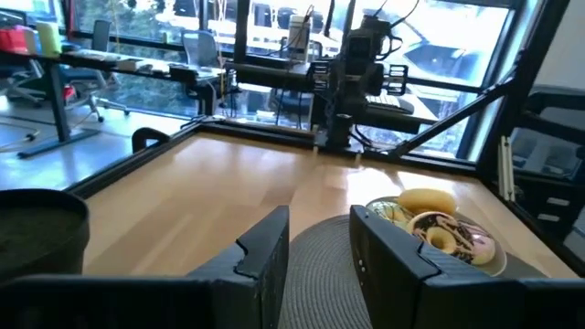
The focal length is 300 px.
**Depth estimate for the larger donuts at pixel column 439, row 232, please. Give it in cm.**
That's 37.2cm.

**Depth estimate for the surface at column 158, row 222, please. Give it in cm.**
About 40.2cm from the camera.

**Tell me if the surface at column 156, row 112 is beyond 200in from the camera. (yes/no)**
No

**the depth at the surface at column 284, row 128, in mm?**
Estimated at 900mm.

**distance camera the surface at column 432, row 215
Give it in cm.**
About 38.5cm from the camera.

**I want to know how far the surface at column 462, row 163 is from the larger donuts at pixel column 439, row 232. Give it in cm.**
That's roughly 50.1cm.

